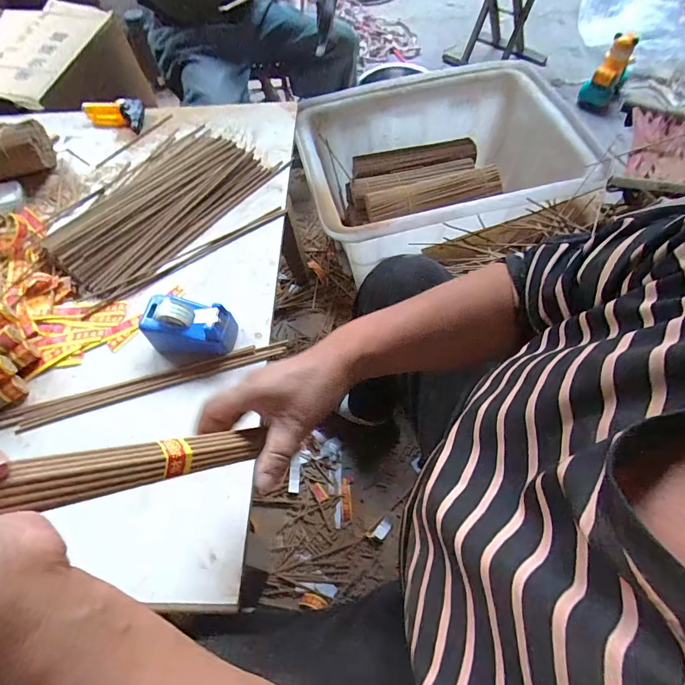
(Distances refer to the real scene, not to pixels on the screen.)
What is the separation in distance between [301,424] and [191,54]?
1011 millimetres

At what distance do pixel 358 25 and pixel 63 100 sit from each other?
1.25 m

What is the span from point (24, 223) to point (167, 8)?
771 mm

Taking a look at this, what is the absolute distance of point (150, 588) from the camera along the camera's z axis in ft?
1.25

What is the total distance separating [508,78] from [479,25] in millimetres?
612

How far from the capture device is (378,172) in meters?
1.00

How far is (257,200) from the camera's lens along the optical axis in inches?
24.48

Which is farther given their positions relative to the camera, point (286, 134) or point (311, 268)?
point (311, 268)

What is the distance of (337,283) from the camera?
105.8 cm

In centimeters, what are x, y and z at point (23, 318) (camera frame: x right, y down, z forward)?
(-42.1, -3.1, 54.1)

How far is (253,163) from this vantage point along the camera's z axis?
2.124 feet

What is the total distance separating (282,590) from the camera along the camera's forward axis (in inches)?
29.36

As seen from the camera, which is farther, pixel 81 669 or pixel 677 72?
pixel 677 72

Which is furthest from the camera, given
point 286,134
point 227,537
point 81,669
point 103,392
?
point 286,134

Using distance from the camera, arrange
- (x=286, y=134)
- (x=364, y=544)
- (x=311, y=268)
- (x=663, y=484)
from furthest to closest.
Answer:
(x=311, y=268) → (x=364, y=544) → (x=286, y=134) → (x=663, y=484)

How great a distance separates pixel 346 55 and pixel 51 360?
3.096 ft

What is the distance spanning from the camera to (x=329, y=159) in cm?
100.0

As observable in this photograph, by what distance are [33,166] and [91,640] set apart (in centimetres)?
75.7

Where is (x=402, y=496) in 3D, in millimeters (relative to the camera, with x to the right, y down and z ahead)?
(119, 307, 820)

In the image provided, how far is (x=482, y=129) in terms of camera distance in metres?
1.00

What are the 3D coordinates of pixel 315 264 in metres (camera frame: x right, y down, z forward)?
(-0.069, -0.203, 1.065)

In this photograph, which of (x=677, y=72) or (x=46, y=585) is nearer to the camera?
(x=46, y=585)

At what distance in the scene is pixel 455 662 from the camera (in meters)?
0.20
